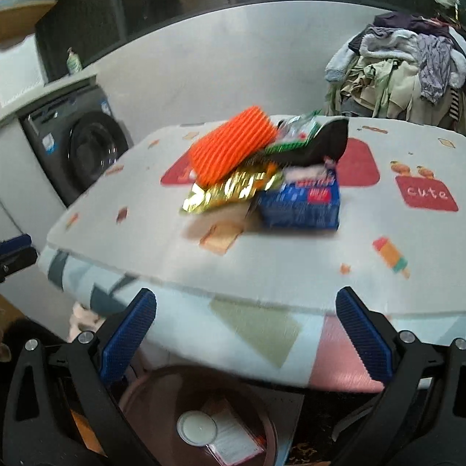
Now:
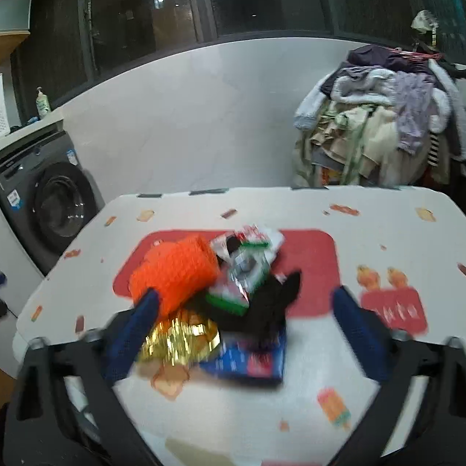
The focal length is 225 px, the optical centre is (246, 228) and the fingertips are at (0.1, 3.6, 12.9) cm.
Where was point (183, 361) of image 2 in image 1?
[245, 194]
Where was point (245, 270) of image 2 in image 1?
[300, 124]
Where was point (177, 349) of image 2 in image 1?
[238, 188]
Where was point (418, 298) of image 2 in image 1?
[446, 188]
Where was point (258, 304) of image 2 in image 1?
[317, 137]
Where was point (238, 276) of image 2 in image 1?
[295, 128]
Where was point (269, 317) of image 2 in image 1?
[325, 149]
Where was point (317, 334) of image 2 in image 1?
[363, 199]
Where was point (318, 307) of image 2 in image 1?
[361, 181]
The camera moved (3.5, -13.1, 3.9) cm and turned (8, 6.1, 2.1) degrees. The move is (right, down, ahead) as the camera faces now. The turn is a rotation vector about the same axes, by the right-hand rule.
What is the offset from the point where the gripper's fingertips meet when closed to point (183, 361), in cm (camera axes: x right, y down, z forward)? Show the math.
In image 1: (245, 194)
Lens distortion: too large to triangulate
Depth by eye ≈ 19.4 cm
Right of the camera ≈ -6.4 cm
Down from the camera ≈ 13.7 cm
Offset = (right, down, depth) − fingertips = (-6.4, 13.7, 19.4) − (0.1, 3.6, 12.9) = (-6.5, 10.1, 6.5) cm
Between the fingers? no
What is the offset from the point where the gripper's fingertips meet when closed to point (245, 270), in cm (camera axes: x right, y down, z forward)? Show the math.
In image 1: (300, 124)
Lens distortion: too large to triangulate
Depth by eye ≈ 22.0 cm
Right of the camera = (x − centre x) × depth / focal length = (245 − 246) × 22.0 / 225 = -0.1 cm
Down from the camera = (y − centre y) × depth / focal length = (270 − 228) × 22.0 / 225 = 4.1 cm
Offset = (right, down, depth) − fingertips = (-0.1, 4.1, 22.0) − (0.1, 3.6, 12.9) = (-0.2, 0.5, 9.1) cm
Between the fingers? no
